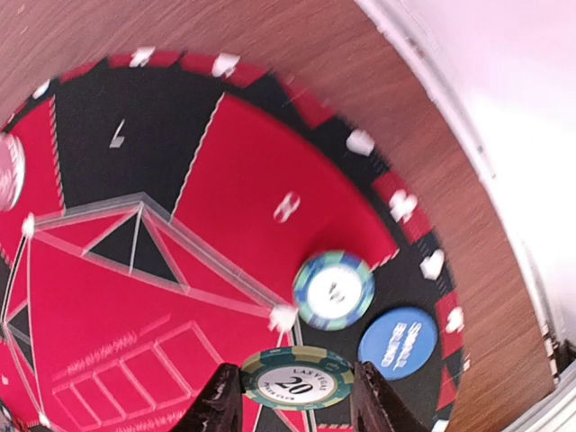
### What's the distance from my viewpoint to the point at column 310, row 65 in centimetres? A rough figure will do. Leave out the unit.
16

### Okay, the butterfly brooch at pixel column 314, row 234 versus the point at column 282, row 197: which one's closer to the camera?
not in this picture

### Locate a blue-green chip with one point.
column 334, row 290

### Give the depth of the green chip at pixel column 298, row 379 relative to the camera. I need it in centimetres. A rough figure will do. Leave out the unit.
9

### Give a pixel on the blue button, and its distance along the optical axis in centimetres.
column 398, row 342, 17 centimeters

